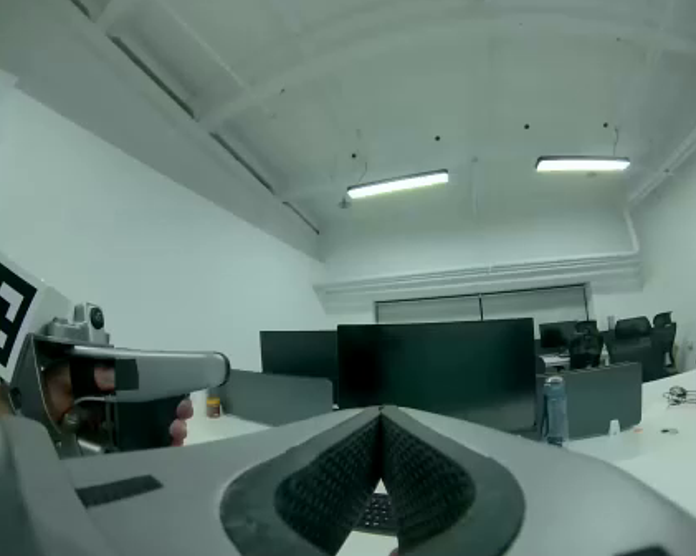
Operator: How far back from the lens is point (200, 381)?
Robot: 14.1 cm
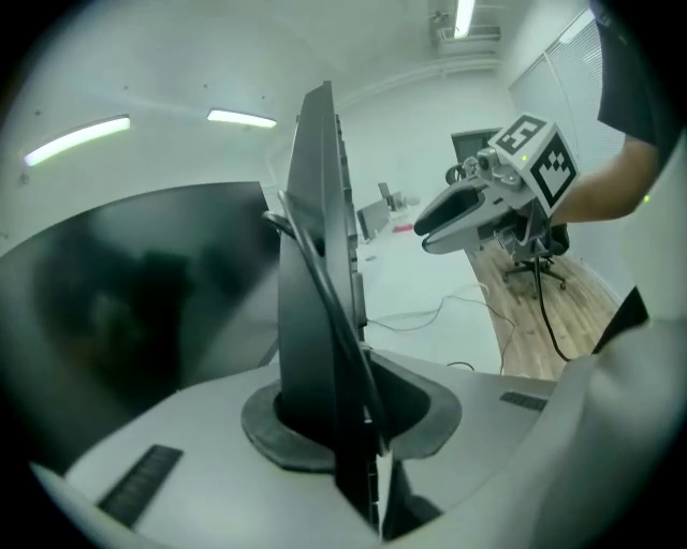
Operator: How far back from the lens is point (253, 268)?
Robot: 31.2 cm
